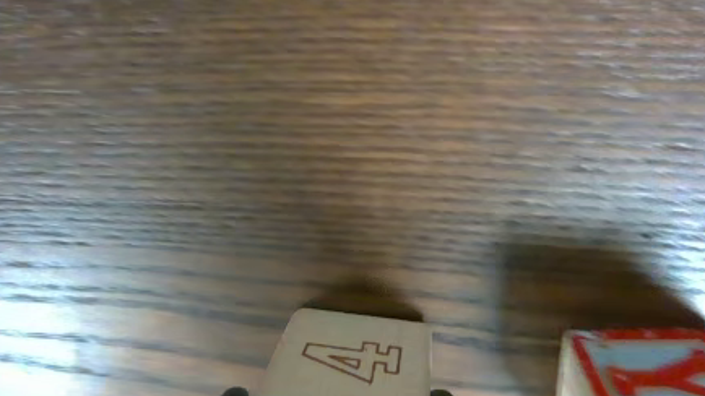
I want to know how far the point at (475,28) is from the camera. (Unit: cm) I'd say 9.2 cm.
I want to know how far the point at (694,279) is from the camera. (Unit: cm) I'd say 10.4 cm.
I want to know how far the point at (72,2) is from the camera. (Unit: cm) I'd say 9.5 cm.
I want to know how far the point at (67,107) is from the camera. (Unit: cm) I'd say 10.2 cm.
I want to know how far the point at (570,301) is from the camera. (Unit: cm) I'd say 10.7 cm.
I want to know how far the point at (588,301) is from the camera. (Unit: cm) I'd say 10.7 cm.
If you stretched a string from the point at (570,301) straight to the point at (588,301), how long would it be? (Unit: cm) It's about 0.3 cm.
